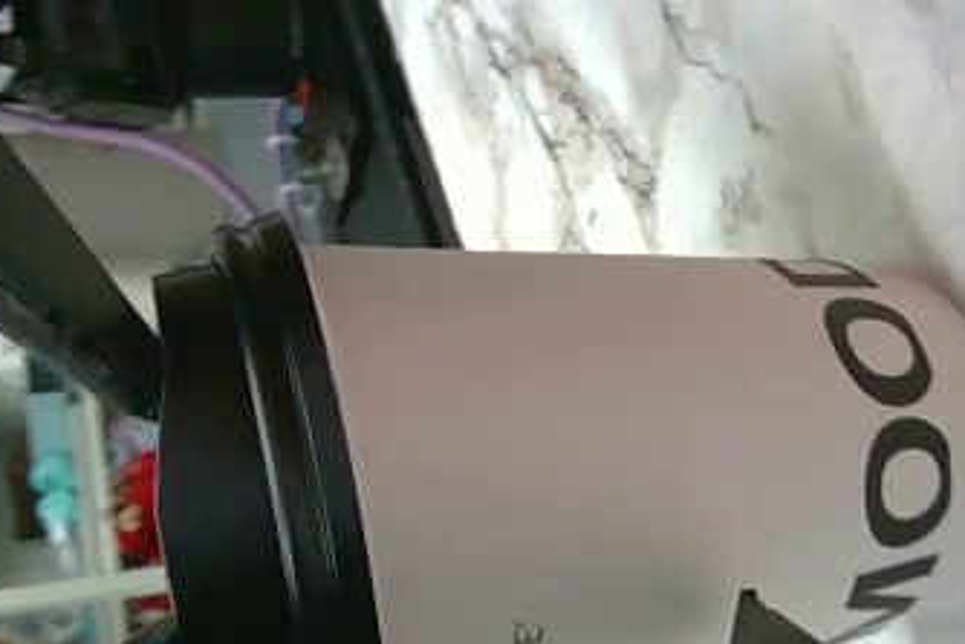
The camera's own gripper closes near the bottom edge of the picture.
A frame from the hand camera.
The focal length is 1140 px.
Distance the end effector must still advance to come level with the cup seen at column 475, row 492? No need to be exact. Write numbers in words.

six millimetres

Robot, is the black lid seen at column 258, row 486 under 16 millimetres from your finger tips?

no

